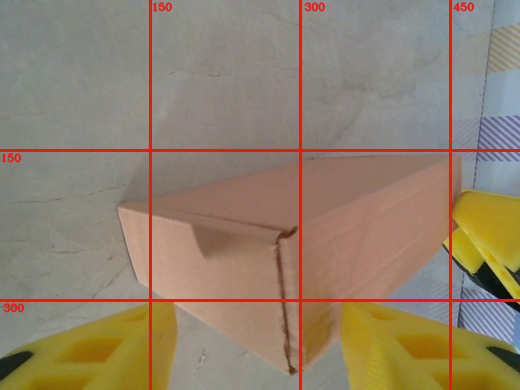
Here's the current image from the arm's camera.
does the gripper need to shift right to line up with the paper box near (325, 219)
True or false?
true
